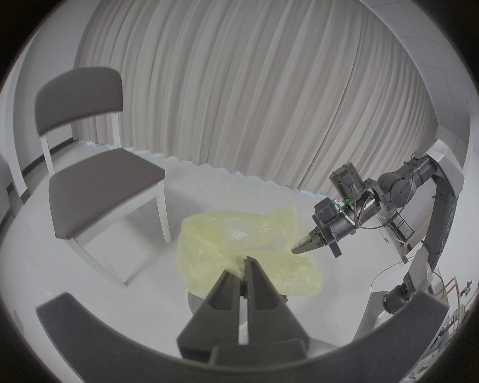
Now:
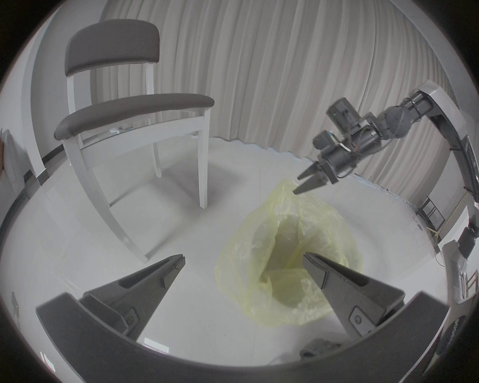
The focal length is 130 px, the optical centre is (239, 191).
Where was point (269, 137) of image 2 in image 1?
[236, 163]
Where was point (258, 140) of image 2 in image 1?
[226, 165]
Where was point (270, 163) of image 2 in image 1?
[233, 191]
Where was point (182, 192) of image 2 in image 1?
[151, 225]
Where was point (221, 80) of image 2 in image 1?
[193, 107]
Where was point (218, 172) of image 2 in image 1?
[183, 204]
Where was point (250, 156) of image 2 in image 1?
[216, 184]
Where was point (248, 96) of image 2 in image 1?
[217, 124]
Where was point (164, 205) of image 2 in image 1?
[137, 238]
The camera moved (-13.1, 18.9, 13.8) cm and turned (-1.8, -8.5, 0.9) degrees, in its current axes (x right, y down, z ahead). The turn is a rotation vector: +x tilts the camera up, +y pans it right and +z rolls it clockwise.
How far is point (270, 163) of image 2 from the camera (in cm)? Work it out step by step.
Same point in image 1: (233, 191)
Lens distortion: small
With the camera's turn undone = (233, 191) rotated by (1.8, 8.5, -0.9) degrees = (252, 187)
Shift in y = 187 - 163 = 24 px
Pixels from centre = 187 - 191 = -4 px
Depth = (focal length * move down - pixels from centre * move ahead) / shift = (130 * 18.9 - (-4) * 13.8) / 24 = (2457 - (-55.2)) / 24 = 2512.2 / 24 = 104.7 cm
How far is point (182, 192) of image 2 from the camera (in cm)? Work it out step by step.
Same point in image 1: (151, 225)
Lens distortion: too large to triangulate
Depth by eye: about 63.1 cm
